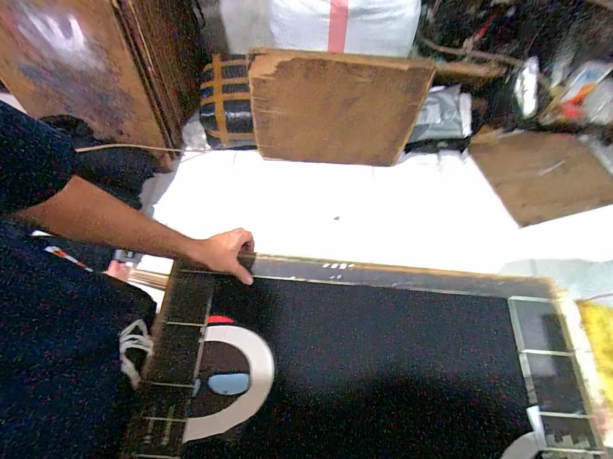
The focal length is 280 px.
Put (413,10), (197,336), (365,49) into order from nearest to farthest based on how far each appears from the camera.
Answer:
1. (197,336)
2. (413,10)
3. (365,49)

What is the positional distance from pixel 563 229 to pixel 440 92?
1005 millimetres

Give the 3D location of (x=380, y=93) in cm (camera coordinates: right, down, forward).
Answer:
(33.6, -61.8, 128.5)

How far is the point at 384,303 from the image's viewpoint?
1.864 ft

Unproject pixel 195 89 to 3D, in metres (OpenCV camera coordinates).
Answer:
(-0.601, -0.756, 1.532)

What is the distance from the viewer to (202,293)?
0.555m

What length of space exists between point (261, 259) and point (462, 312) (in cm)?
41.6

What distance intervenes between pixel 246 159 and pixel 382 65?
903 mm

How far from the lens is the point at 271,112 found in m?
1.416

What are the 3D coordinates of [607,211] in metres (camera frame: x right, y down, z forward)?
(1.705, -0.104, 1.602)

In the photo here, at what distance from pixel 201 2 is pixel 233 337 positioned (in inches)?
75.45

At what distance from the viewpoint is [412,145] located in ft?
5.509

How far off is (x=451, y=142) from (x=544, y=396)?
4.817ft

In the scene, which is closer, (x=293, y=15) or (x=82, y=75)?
(x=293, y=15)

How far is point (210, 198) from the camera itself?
1.818 m

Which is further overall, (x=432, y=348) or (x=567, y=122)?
(x=567, y=122)

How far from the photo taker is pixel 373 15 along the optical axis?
3.416ft

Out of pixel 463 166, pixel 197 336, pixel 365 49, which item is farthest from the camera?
pixel 463 166

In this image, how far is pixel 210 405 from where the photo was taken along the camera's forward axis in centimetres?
48.2

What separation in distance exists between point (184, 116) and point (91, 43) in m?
0.498

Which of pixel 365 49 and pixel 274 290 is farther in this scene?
pixel 365 49

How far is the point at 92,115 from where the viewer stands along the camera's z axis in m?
1.336

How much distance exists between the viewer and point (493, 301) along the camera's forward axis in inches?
22.41
